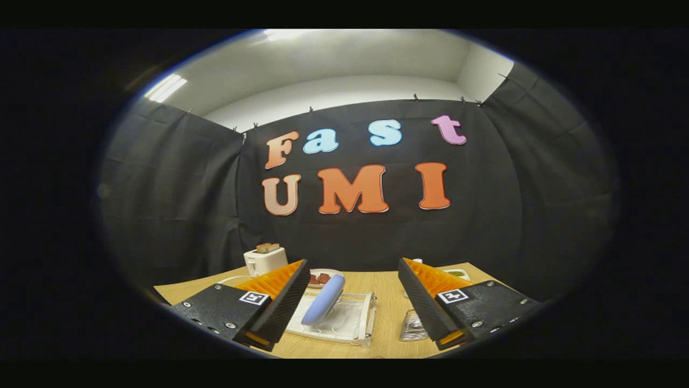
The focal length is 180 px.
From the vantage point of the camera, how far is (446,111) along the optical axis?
760 millimetres

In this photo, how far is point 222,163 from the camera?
3.006 feet

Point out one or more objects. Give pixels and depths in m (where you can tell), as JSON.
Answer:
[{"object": "white toaster", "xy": [264, 260], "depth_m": 0.603}, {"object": "silvery mesh basket", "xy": [412, 326]}, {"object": "white dish rack", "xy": [352, 324], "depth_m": 0.353}, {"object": "table", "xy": [385, 302], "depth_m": 0.478}, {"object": "pale blue plate", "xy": [324, 299]}]

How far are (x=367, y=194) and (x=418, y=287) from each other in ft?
2.416

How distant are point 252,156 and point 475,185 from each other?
4.373ft

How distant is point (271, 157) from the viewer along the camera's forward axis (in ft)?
3.211

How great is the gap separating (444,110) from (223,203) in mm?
1478

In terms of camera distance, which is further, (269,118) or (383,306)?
(269,118)

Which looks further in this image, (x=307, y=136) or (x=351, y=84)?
(x=351, y=84)

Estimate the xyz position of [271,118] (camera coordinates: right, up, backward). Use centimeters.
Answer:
(-61.5, 74.6, -115.6)

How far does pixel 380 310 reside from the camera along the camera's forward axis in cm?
43.1

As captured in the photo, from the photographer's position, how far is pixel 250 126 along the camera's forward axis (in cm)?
117.5

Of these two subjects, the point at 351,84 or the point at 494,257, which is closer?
the point at 494,257

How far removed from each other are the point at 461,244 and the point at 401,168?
520 millimetres

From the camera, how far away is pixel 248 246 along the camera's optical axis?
3.173 ft

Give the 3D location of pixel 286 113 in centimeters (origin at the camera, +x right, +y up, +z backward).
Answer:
(-48.4, 77.1, -114.5)

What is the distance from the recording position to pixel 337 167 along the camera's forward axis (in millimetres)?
869

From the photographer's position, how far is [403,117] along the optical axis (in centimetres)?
81.4
